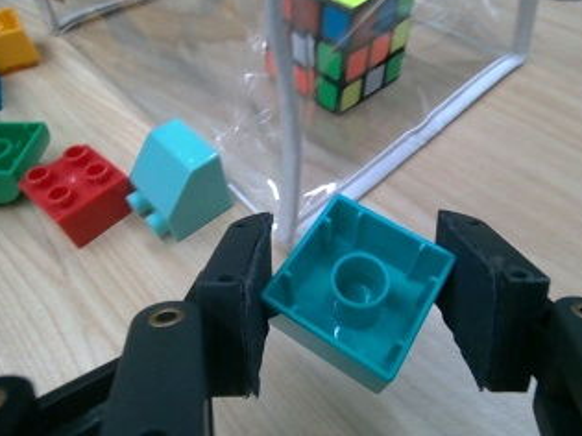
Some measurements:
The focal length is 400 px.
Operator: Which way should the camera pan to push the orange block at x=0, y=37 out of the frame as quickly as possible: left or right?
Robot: Right.
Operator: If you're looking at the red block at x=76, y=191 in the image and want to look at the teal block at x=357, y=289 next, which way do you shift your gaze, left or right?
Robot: Right.
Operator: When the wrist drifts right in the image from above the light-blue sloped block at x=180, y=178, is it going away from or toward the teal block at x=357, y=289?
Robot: Toward.
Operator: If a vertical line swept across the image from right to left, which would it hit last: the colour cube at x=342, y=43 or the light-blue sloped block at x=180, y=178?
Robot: The light-blue sloped block.
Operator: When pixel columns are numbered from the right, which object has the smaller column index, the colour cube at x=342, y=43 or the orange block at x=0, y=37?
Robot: The colour cube.
